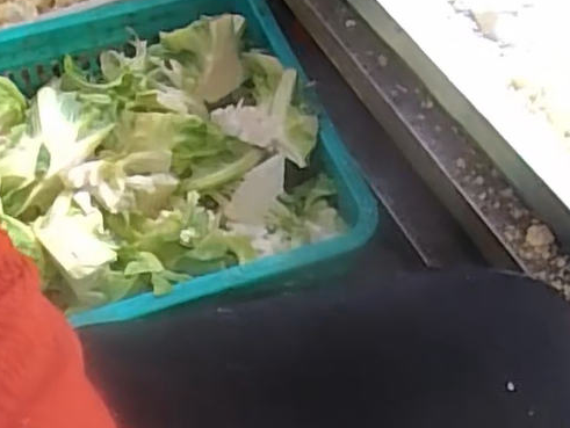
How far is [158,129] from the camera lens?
68.3 centimetres

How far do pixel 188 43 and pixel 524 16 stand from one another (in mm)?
303

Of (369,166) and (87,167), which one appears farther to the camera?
(369,166)

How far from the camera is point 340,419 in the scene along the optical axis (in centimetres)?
36.8

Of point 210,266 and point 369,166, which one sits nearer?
point 210,266

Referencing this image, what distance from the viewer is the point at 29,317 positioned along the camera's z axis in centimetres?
31.7

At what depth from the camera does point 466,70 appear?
597mm

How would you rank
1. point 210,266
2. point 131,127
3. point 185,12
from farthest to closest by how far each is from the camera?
point 185,12 > point 131,127 > point 210,266

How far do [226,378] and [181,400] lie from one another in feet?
0.079

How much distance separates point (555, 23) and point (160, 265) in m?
0.394

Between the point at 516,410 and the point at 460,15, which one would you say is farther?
the point at 460,15

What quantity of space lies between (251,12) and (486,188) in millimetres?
350

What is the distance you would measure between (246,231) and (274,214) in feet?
0.098

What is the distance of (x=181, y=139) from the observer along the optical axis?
0.681m

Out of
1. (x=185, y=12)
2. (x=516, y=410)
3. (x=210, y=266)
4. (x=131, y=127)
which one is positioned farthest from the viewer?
(x=185, y=12)

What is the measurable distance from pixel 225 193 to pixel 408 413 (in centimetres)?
36.4

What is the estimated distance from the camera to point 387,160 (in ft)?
2.306

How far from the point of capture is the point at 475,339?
0.372 metres

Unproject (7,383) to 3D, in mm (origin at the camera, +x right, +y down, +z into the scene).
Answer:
(-106, 64, 293)

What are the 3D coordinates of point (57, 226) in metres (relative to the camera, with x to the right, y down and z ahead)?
(-0.184, 0.010, 0.608)

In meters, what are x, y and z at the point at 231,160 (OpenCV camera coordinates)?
(-0.049, -0.049, 0.690)

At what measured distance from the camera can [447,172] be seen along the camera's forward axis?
1.778ft

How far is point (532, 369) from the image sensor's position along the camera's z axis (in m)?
0.366
